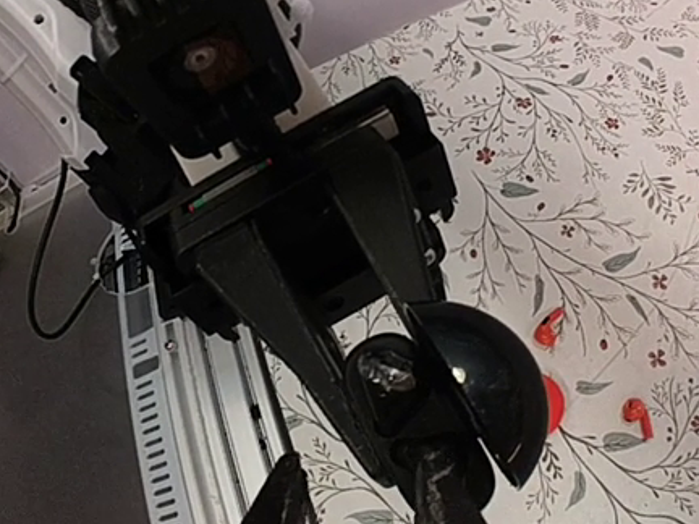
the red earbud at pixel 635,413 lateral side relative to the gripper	right
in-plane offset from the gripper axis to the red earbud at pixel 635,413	19.0 cm to the right and 18.3 cm down
